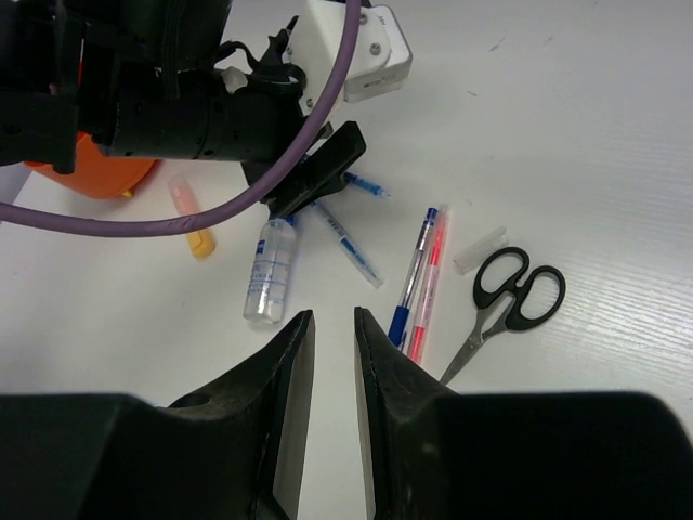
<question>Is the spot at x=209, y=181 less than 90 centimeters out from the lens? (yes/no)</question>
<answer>yes</answer>
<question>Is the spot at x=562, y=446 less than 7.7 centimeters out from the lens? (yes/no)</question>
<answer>yes</answer>
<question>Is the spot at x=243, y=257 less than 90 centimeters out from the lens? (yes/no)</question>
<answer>yes</answer>
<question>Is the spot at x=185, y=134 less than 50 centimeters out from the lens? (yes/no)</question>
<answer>yes</answer>
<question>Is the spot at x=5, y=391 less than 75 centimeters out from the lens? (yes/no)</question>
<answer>yes</answer>
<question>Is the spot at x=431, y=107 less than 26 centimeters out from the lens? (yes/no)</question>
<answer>no</answer>
